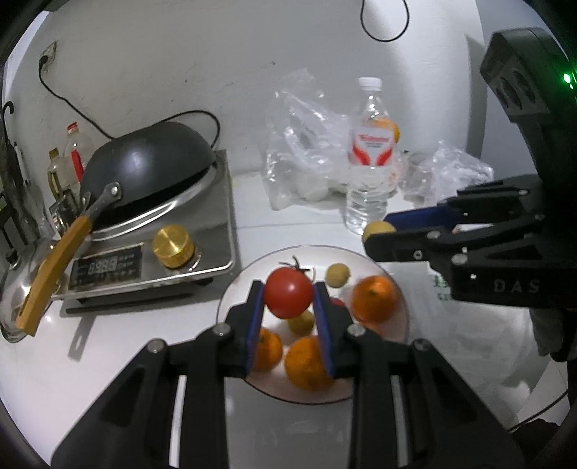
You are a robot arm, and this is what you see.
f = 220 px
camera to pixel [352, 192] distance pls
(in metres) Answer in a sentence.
Relative to the camera, pixel [352, 192] sits at a depth of 0.298 m.

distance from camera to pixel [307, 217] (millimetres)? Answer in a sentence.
Pixel [307, 217] sits 378 mm from the camera.

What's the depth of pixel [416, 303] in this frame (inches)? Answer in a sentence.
Measured from the camera, pixel [416, 303] is 8.2 in away.

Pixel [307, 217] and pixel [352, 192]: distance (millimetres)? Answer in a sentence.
The real-world distance between pixel [307, 217] and pixel [352, 192] is approximately 102 mm.

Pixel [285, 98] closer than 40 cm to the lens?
Yes.

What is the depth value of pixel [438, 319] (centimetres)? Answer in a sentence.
From the lens, pixel [438, 319] is about 18.6 cm away.

